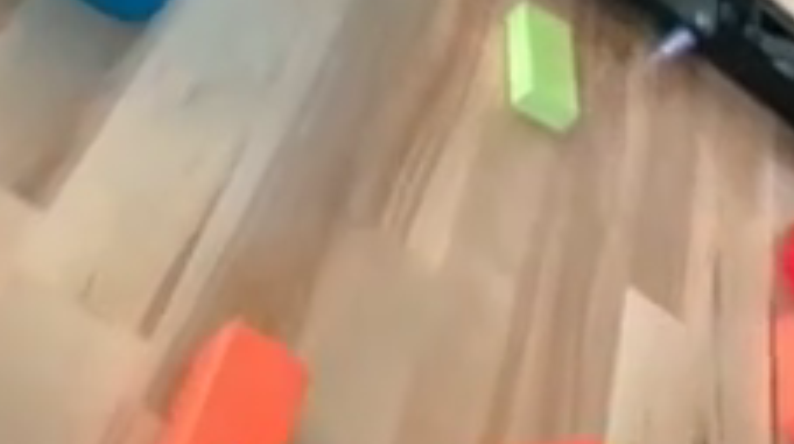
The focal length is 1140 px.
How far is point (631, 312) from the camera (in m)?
0.494
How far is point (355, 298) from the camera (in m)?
0.407
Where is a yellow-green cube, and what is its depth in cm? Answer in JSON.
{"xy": [543, 57], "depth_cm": 52.9}
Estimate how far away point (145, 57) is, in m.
0.405
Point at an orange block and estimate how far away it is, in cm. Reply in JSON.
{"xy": [239, 400], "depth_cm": 32.4}
